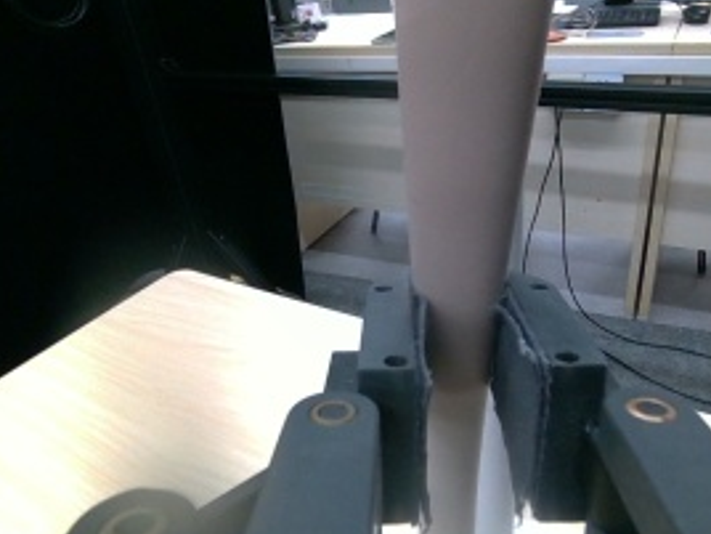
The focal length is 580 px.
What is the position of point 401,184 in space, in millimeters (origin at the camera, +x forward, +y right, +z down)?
(1746, 144, -247)

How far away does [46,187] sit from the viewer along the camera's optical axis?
53.95 inches

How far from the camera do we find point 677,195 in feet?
4.359

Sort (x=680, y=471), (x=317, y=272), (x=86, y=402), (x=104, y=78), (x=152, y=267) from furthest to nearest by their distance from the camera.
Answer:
1. (x=317, y=272)
2. (x=152, y=267)
3. (x=104, y=78)
4. (x=86, y=402)
5. (x=680, y=471)

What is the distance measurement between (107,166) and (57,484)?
1145 mm

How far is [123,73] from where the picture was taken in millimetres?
1479

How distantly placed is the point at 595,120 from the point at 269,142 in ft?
2.612

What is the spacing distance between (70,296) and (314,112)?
844mm

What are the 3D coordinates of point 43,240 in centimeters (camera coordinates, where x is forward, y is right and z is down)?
(137.5, -70.5, -5.9)

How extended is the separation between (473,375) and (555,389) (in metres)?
0.026

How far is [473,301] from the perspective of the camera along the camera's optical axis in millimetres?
90

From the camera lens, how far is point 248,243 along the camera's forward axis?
5.518 feet

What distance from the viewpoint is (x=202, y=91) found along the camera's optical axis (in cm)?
146.9

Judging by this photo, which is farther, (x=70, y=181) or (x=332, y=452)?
(x=70, y=181)

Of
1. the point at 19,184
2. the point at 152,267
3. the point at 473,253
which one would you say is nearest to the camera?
the point at 473,253

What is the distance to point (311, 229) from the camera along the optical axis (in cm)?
216.2

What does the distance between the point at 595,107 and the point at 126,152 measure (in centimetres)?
113.8

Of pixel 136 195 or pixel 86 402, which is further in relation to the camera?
pixel 136 195

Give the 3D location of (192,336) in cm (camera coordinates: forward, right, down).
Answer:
(65.4, -17.9, 7.7)

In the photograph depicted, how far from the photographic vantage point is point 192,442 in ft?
1.676

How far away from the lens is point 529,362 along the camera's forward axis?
78 millimetres

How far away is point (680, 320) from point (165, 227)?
4.793ft

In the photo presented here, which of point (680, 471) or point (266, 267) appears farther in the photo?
point (266, 267)
